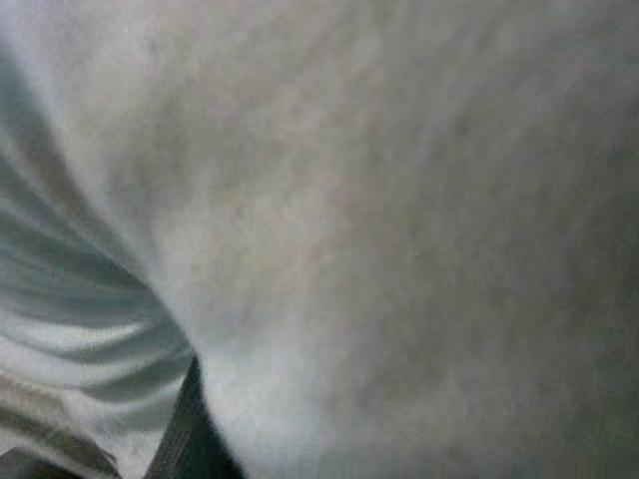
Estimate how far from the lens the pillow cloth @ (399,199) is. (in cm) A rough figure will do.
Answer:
5 centimetres
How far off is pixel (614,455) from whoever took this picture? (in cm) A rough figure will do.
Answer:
5 centimetres
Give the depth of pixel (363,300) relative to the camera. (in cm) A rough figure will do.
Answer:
6 centimetres
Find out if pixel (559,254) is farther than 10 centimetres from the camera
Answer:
No
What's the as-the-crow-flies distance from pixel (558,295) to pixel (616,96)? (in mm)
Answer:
26 millimetres
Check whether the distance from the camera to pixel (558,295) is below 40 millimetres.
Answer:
No
